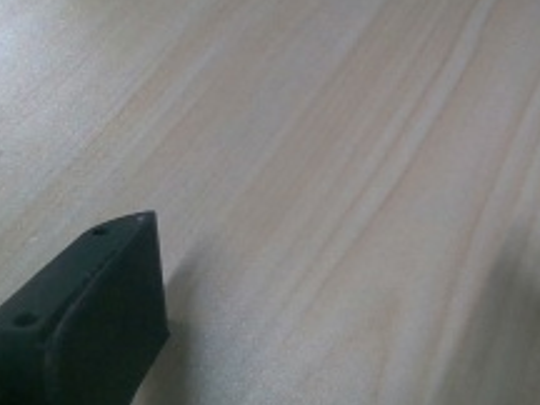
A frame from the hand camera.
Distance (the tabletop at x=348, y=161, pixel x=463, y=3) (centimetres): 6.3
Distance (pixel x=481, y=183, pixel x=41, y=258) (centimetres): 9.5
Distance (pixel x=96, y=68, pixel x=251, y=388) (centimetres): 9.0
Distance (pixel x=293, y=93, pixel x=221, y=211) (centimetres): 3.6
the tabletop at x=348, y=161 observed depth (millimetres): 123
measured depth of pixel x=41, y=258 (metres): 0.116
